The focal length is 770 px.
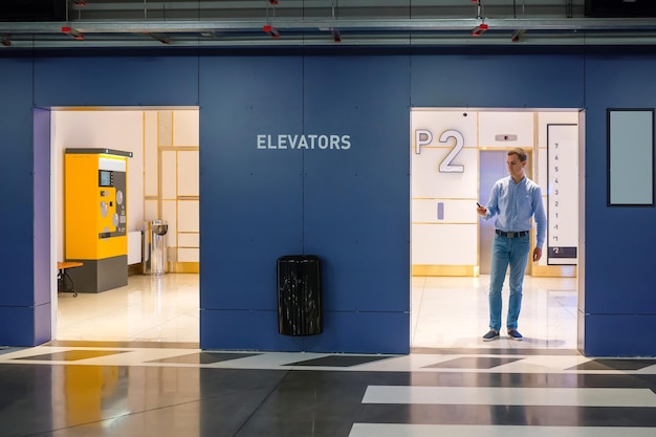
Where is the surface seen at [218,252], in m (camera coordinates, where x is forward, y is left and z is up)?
(6.88, 0.97, -0.30)

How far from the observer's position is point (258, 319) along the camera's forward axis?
270 inches

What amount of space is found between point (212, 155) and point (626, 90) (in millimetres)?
3637

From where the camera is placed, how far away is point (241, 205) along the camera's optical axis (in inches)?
270

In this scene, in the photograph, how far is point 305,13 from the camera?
678 centimetres

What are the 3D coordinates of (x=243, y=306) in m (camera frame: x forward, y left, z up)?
(6.86, 0.75, -0.78)

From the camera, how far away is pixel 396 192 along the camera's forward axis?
6742 millimetres

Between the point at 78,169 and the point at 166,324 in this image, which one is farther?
the point at 78,169

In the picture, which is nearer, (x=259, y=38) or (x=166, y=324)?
(x=259, y=38)

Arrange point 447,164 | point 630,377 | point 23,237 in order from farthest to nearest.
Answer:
1. point 447,164
2. point 23,237
3. point 630,377

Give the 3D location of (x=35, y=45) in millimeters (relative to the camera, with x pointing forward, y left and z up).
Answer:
(6984, 2647, 1563)

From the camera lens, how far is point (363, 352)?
6.79m

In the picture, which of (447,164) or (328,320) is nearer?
(328,320)

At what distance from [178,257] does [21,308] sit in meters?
6.78

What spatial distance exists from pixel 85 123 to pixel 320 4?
232 inches

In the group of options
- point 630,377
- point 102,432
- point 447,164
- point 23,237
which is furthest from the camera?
point 447,164

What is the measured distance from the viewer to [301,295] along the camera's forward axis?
21.5ft

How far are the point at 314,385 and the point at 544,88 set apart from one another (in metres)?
3.23

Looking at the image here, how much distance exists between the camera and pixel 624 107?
6.64m

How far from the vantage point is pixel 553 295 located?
10836 mm

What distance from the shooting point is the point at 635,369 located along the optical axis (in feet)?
20.3

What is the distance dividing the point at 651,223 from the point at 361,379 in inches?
115

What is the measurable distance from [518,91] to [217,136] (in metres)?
2.66
